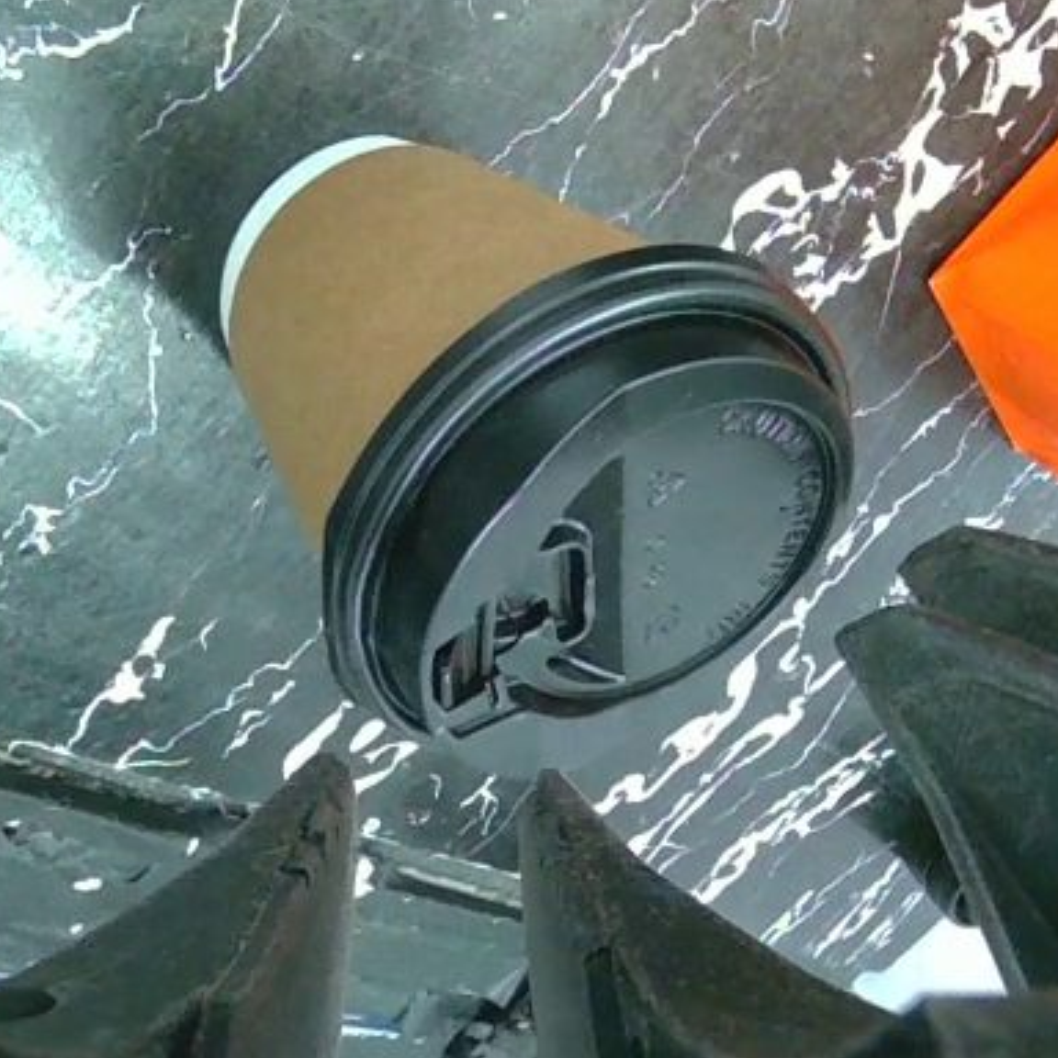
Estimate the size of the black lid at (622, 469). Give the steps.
True size ≈ 8.6 cm
Edge pixels: (359, 701), (806, 309)
Size in the image = √((806 - 359)² + (701 - 309)²) = 595 px
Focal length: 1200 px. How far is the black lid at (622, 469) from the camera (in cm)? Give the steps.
Distance = focal length × true size / size in the image = 1200 × 8.6 / 595 = 17.3 cm
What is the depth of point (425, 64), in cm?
22.2
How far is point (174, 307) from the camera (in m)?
0.229
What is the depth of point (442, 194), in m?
0.195
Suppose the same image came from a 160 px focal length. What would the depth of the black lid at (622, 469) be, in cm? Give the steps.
Distance = focal length × true size / size in the image = 160 × 8.6 / 595 = 2.3 cm
